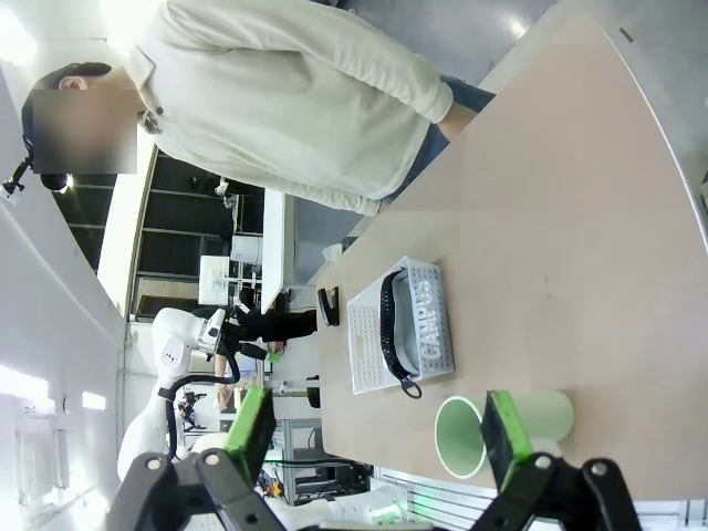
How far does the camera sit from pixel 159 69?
0.630m

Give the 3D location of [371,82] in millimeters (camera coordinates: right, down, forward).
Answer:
(30, -335, 645)

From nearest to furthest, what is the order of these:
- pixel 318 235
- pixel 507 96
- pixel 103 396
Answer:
pixel 507 96, pixel 318 235, pixel 103 396

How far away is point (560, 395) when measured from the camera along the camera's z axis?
0.423 metres

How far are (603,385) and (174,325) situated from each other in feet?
3.072

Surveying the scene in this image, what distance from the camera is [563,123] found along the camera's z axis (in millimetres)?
450

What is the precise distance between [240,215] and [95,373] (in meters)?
3.324

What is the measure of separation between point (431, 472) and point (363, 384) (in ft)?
0.842

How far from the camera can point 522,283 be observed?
519 millimetres

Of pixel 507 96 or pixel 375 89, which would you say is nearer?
pixel 507 96

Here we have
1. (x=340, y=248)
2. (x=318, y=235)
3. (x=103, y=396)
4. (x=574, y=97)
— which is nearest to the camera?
(x=574, y=97)

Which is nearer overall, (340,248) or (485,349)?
(485,349)

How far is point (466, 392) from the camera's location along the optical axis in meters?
0.612

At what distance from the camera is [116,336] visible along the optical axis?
473.2 cm

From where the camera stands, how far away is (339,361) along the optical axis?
1.140 metres

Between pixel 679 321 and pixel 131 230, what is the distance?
6.231 m

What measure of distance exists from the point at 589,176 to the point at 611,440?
0.310 metres

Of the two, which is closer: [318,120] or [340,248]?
[318,120]

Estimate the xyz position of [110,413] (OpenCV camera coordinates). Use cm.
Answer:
(-303.4, 172.7, 413.8)

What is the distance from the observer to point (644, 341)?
0.337 m

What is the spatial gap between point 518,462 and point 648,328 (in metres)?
0.352

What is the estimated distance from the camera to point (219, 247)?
20.164 ft

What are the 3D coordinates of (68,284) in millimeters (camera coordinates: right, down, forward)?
(-2603, 96, 3002)
